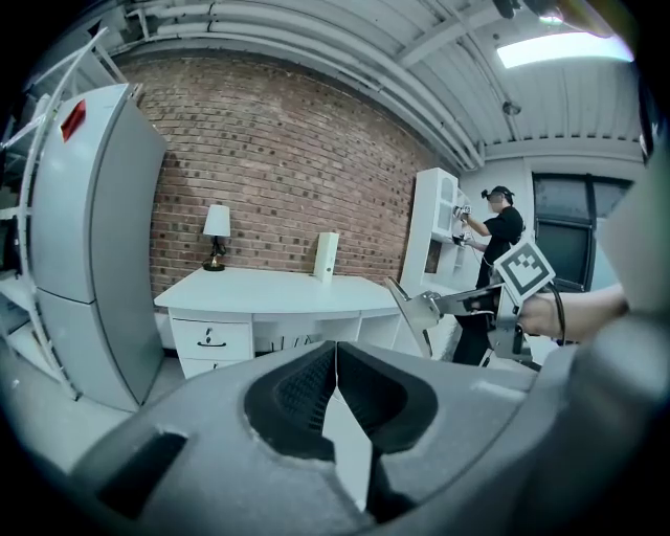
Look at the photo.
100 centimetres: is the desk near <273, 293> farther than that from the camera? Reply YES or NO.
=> NO
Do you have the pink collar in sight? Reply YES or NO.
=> NO
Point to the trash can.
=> I'd need a view that shows the trash can, and this one doesn't.
